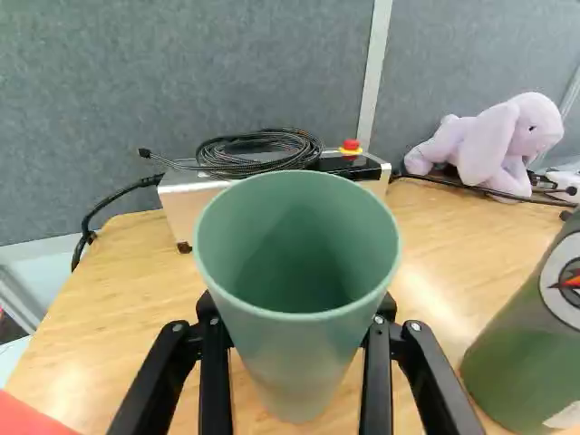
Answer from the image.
Question: How far is the surface at (218, 414) to the surface at (293, 80) in cm? Reply in plain English.
Answer: Best guess: 52.1 cm.

Question: camera to the surface at (252, 294) longer than camera to the surface at (101, 214)? (Y/N)
Answer: N.

Question: Camera distance of the surface at (218, 414) in cm? Reply in plain English.
Answer: 8.0 cm or so.

Question: Which one is less deep in the scene, the surface at (148, 241) or the surface at (296, 127)? Reply in plain English.
Answer: The surface at (148, 241) is closer.

Question: Report the depth value at the surface at (293, 80). Use cm. Reply in plain English.
Answer: I'd say 44.3 cm.

Question: Guess how far the surface at (151, 103) is from the lens. Use cm. Reply in plain English.
Answer: That's 38.7 cm.

Question: Distance of the surface at (148, 241) relative to the surface at (252, 294) in cm? Reply in plain English.
Answer: My estimate is 30.6 cm.

